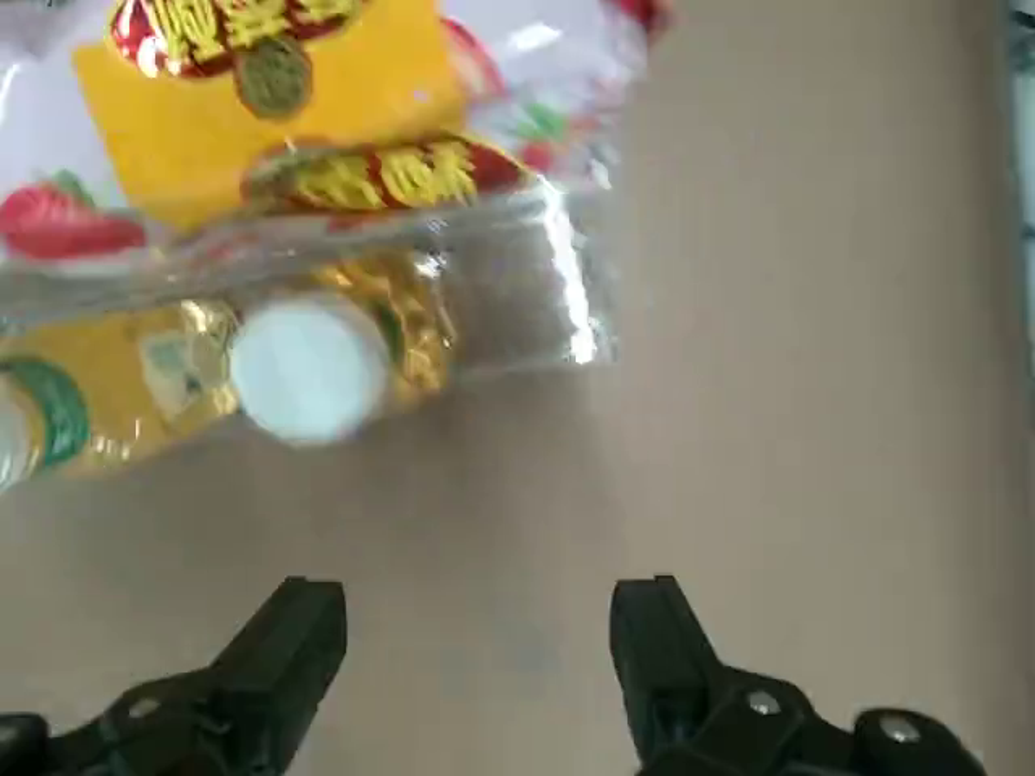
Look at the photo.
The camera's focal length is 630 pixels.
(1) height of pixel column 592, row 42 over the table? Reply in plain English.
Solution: It's 17 cm up.
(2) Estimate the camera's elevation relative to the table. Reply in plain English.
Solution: It's 33 cm up.
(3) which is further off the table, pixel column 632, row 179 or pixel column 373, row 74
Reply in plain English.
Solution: Pixel column 373, row 74 is higher.
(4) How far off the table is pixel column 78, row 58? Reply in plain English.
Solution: It's 17 cm up.
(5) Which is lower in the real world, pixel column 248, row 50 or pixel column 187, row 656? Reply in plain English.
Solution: Pixel column 187, row 656 is lower.
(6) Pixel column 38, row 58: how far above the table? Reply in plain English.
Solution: It's 17 cm up.
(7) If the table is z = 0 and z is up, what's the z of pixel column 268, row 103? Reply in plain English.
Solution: Its height is 17 cm.
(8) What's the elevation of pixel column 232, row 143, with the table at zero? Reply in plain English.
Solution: Its height is 17 cm.
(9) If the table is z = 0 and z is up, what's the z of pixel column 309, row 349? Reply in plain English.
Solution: Its height is 16 cm.
